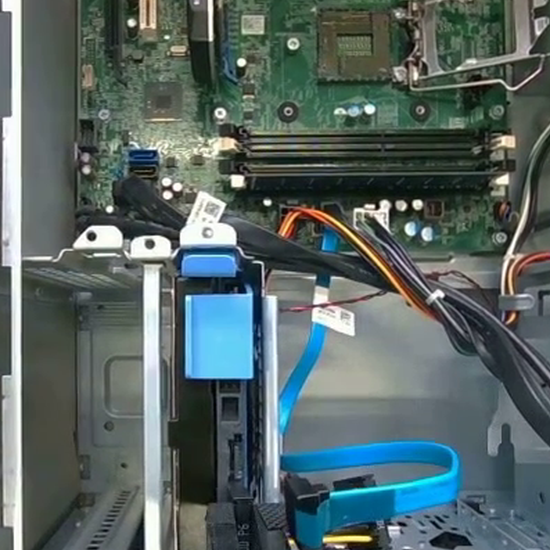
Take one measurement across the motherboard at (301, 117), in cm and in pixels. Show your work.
True span ≈ 24.2 cm
Opposite edges: (81, 117), (506, 117)
Span in the image = 506 - 81 = 425 px
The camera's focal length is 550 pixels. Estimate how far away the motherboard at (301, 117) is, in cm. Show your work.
Depth = focal length * true span / span in the image = 550 * 24.2 / 425 = 31.3 cm
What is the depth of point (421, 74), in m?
0.308
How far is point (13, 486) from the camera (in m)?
0.161
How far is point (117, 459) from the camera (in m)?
0.324
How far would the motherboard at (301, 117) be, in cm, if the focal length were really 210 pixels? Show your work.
Depth = focal length * true span / span in the image = 210 * 24.2 / 425 = 12.0 cm
